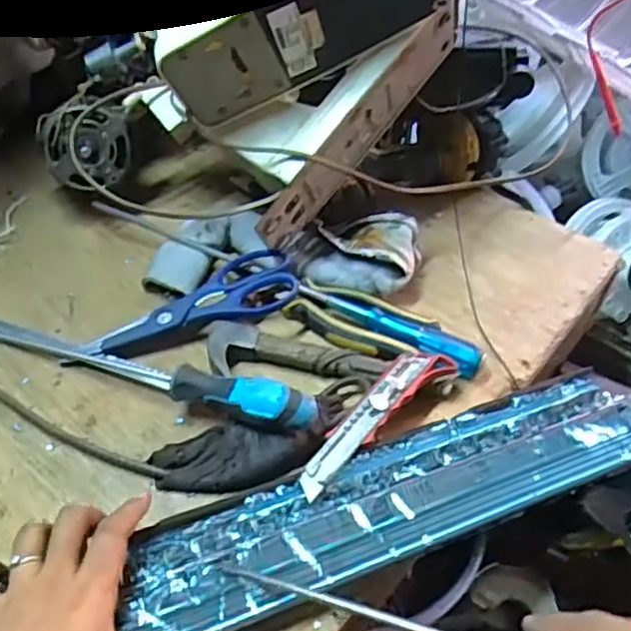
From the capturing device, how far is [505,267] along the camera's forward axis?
26.38 inches

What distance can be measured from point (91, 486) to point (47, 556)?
0.09 metres

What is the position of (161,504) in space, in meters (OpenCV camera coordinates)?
(-0.109, 0.133, 0.479)

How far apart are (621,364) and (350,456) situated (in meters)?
0.45

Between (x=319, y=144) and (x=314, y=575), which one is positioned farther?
(x=319, y=144)

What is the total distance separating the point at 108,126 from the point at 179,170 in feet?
0.37

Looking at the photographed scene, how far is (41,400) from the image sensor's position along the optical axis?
53.3 cm

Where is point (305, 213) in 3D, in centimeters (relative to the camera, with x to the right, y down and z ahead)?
(-1.0, -9.5, 63.0)

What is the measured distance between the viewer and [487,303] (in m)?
0.64

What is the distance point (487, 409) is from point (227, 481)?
0.20 metres

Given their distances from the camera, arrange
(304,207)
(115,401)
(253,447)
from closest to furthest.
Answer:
(253,447)
(115,401)
(304,207)

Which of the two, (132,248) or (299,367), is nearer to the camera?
(299,367)

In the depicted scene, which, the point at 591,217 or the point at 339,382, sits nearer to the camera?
the point at 339,382

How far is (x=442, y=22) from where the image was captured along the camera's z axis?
60.7cm

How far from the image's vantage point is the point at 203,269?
0.62m

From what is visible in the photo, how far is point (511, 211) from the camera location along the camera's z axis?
0.73 meters

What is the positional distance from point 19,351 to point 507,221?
49.2 centimetres

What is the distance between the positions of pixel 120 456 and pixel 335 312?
0.22 metres

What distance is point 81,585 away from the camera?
378 millimetres

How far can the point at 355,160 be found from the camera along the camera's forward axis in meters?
0.64

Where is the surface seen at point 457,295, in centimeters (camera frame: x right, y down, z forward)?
(13.2, -1.9, 63.0)

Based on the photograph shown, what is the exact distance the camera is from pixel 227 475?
0.48 meters

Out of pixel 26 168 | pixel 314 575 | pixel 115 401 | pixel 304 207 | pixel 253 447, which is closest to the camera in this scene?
pixel 314 575
